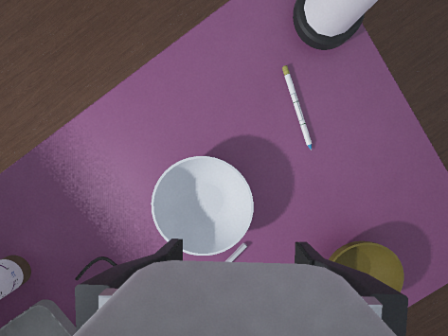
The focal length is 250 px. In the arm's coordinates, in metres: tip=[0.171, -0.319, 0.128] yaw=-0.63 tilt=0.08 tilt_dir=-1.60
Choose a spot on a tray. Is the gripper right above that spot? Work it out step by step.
Tray: pixel (36, 333)
Where the gripper would land: (233, 194)
Error right in the image ≈ -0.310 m
Error up in the image ≈ -0.231 m
Image right, in the arm's axes = (cos(yaw), sin(yaw)) = (cos(-0.63), sin(-0.63)) = (0.808, -0.589)
Image up, in the arm's axes = (-sin(yaw), cos(yaw)) = (0.589, 0.808)
Move = error right × image right + error up × image up = -0.310 × (0.808, -0.589) + (-0.231) × (0.589, 0.808) = (-0.387, -0.004) m
Goal = tip + move = (0.171, -0.319) + (-0.387, -0.004) = (-0.216, -0.323) m
Length of the move = √((-0.387)² + (-0.004)²) = 0.387 m
Lined up (within 0.02 m)? 0.387 ≥ 0.02, so no
